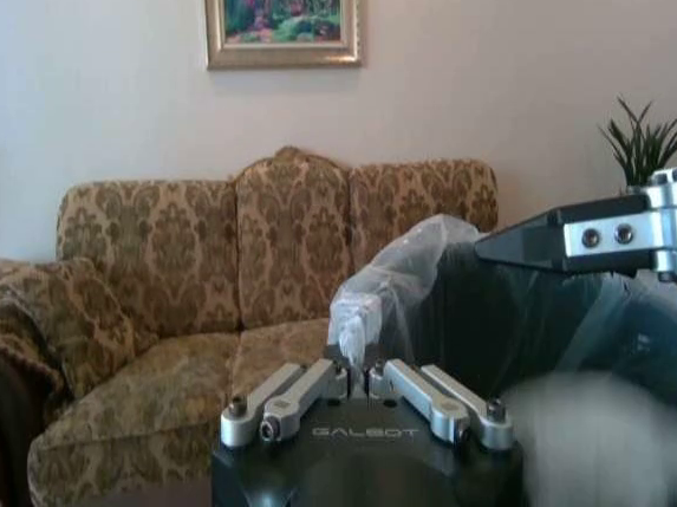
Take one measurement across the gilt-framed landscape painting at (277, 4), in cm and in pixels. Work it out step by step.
Physical size ≈ 78.5 cm
Edges: (206, 4), (358, 4)
Size in the image = 358 − 206 = 152 px
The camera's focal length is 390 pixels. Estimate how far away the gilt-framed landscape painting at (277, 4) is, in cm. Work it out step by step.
Depth = focal length × physical size ÷ size in the image = 390 × 78.5 ÷ 152 = 201.4 cm
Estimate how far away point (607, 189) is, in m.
2.351
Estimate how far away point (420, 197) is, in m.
1.855
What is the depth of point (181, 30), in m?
1.929
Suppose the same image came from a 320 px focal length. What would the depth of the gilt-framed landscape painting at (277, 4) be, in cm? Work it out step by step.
Depth = focal length × physical size ÷ size in the image = 320 × 78.5 ÷ 152 = 165.3 cm
